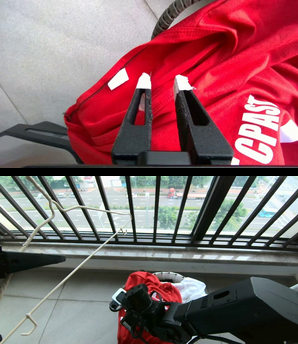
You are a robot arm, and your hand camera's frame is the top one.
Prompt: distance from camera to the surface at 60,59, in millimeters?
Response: 539 mm

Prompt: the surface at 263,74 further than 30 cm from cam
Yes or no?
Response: No

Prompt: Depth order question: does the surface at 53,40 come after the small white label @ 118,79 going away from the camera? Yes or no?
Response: Yes

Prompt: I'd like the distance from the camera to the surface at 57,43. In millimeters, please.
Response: 537 mm

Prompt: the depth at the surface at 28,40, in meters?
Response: 0.541 m

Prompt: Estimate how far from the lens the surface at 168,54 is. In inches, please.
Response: 6.1 in

